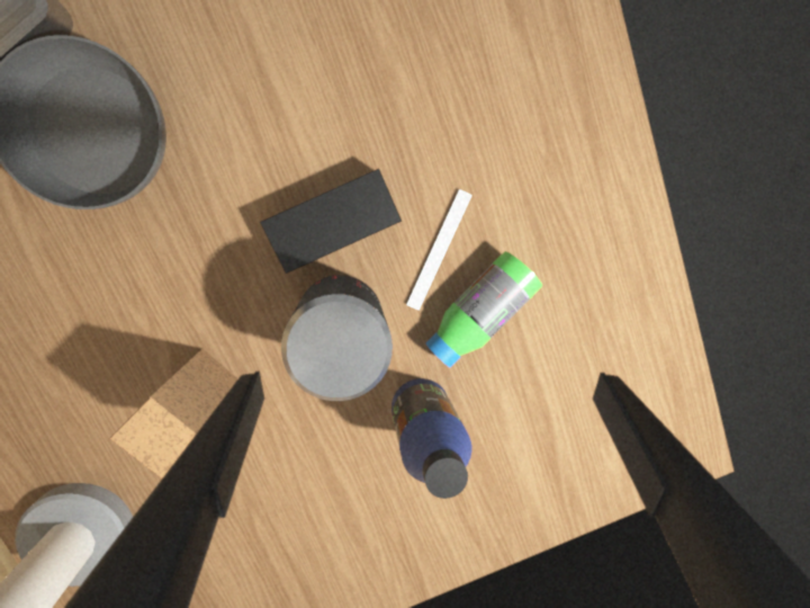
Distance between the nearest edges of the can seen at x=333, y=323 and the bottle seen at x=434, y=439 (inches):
1.9
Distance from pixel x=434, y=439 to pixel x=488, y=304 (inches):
4.7
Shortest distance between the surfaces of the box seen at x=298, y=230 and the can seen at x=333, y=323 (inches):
0.7
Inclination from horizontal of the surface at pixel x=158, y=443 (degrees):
0
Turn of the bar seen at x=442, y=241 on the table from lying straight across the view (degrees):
65
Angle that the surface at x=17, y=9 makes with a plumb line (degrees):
90
